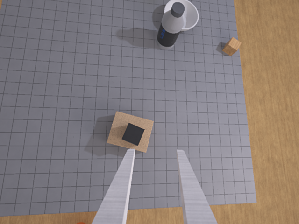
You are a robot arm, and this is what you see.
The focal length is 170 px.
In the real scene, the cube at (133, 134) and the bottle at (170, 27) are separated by 0.27 metres, point to point.
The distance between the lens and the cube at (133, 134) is 0.35 metres.
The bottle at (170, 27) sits 0.41 metres from the camera.
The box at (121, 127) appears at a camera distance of 0.39 metres.
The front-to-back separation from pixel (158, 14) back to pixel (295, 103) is 0.77 metres.
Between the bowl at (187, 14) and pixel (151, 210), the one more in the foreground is the bowl at (187, 14).
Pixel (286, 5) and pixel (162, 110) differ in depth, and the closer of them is pixel (162, 110).
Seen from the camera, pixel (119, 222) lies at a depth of 0.09 metres.
